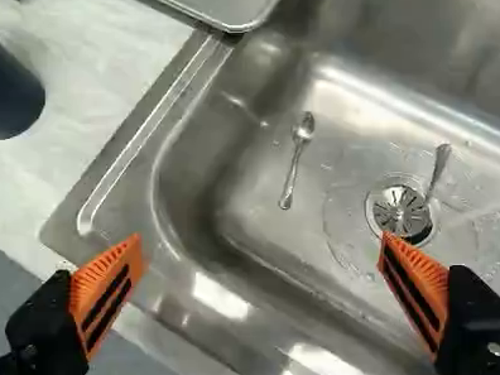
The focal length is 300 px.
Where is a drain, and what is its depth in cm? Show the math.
Position in the image: (397, 210)
Edges: (366, 214), (429, 214)
Size in pixels = 429 - 366 = 63 px
Real size ≈ 9.6 cm
Depth = focal length · real size / size in pixels = 300 · 9.6 / 63 = 45.7 cm
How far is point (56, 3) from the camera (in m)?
0.308
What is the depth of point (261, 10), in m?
0.269
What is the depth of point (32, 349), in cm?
10.2
